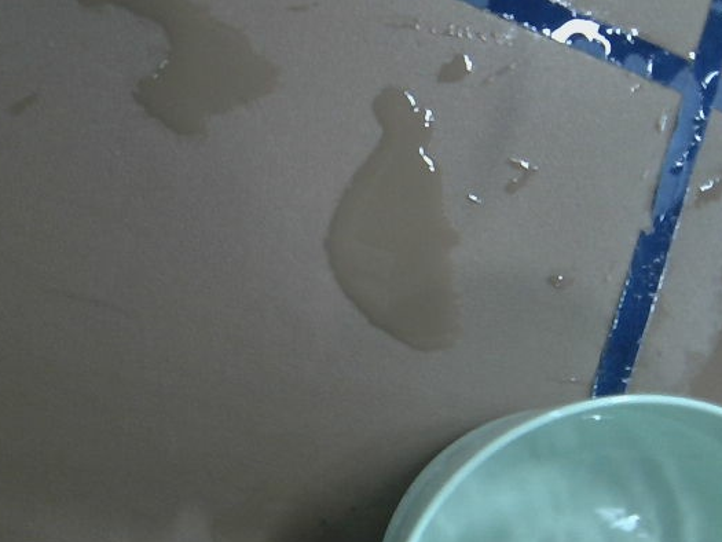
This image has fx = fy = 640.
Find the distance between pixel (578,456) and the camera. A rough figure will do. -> Somewhere near 18 centimetres.
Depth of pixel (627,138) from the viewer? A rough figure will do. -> Somewhere near 18 centimetres.
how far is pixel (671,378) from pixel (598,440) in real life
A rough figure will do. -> Looks like 3 centimetres.
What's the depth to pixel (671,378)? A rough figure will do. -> Roughly 18 centimetres.
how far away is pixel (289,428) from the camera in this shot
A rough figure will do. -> Looks like 16 centimetres.
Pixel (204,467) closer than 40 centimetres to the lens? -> Yep
